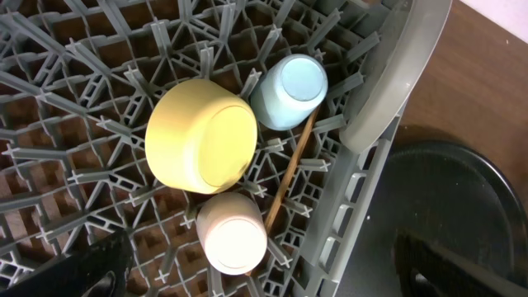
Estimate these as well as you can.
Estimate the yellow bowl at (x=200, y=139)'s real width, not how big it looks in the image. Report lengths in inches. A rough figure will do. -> That'd be about 4in.
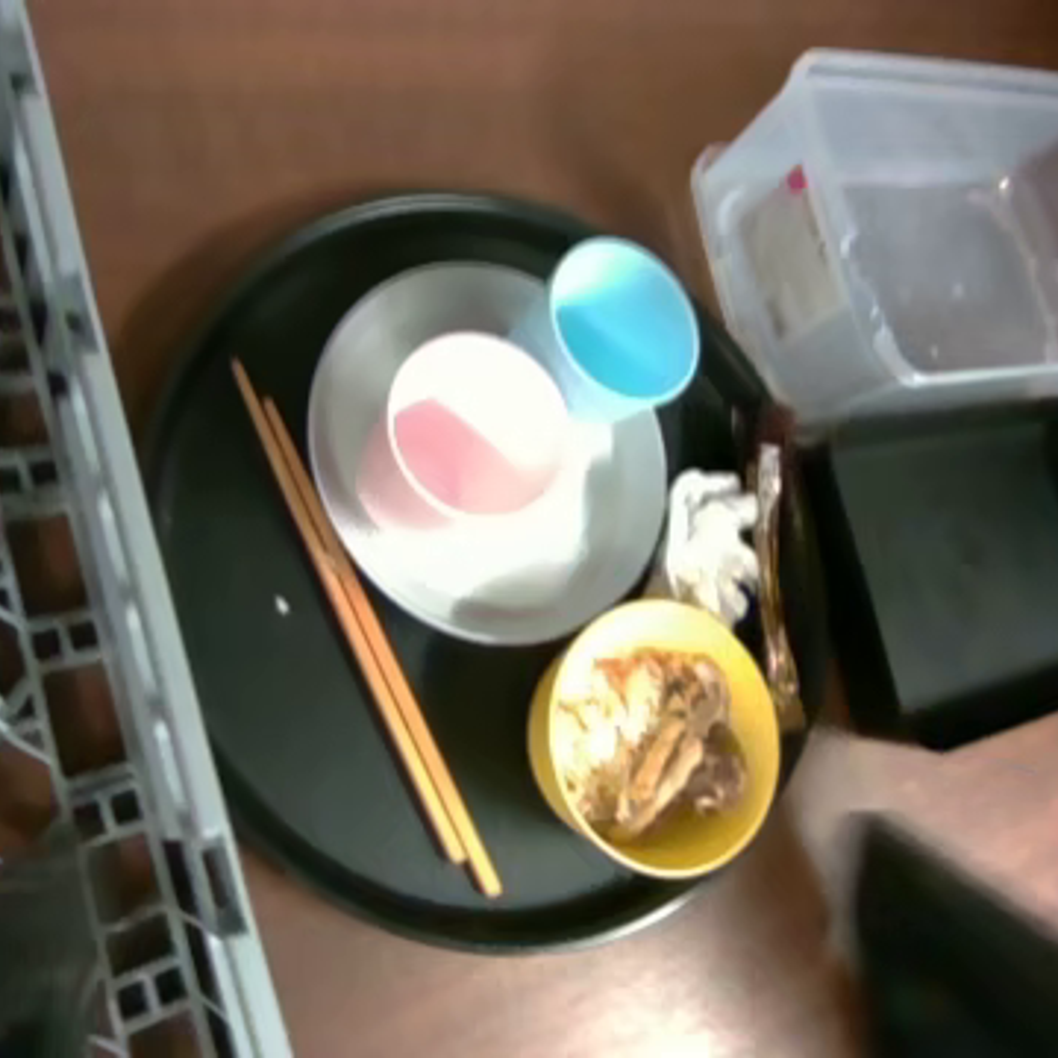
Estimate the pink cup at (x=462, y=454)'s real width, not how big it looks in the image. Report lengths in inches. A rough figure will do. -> That'd be about 3in.
